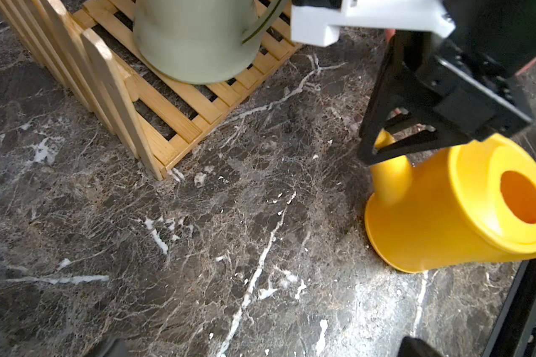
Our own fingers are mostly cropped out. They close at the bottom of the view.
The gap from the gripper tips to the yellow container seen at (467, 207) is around 185 millimeters.
